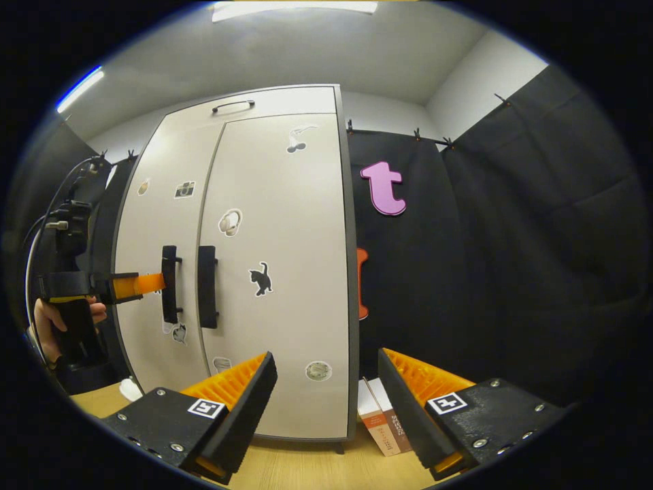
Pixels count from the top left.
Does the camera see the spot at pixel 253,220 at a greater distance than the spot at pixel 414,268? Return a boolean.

False

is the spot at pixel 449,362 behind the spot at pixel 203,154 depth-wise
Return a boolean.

True

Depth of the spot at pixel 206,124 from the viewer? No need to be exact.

38 cm.

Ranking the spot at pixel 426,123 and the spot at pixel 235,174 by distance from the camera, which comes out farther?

The spot at pixel 426,123.

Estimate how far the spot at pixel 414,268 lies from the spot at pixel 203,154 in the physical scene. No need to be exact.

78 cm.

